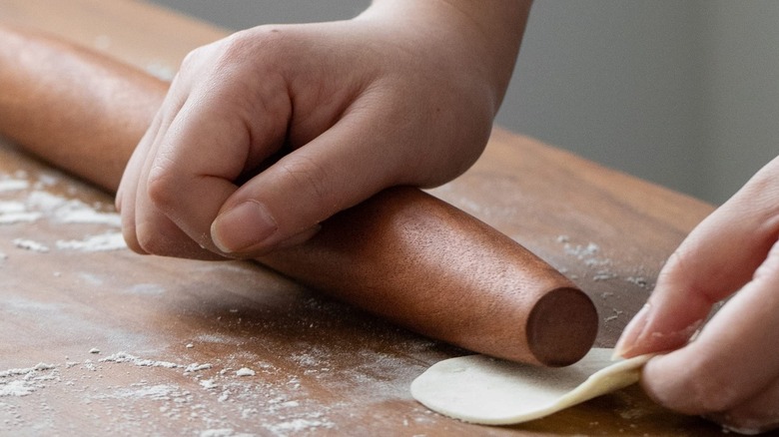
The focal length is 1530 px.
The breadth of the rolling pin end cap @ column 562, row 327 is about 21 millimeters.
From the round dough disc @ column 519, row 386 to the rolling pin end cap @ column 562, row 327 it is 20 millimeters.
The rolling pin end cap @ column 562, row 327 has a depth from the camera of 386 millimeters.
